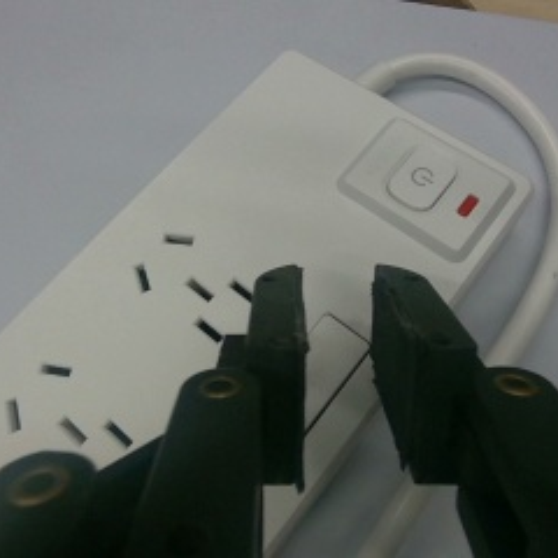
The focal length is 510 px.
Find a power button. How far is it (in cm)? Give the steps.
Position in the image: (421, 180)
Endpoints: (403, 163), (442, 192)
Span in the image = √((442 - 403)² + (192 - 163)²) = 49 px
Actual span ≈ 1.3 cm
Distance = focal length · actual span / span in the image = 510 · 1.3 / 49 = 13.5 cm
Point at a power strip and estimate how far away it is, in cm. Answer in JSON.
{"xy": [319, 182], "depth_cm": 13.4}
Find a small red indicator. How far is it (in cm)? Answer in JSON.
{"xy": [468, 203], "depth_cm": 12.6}
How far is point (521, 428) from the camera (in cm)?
6.3
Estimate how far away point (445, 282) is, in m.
0.121
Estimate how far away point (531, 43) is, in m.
0.175
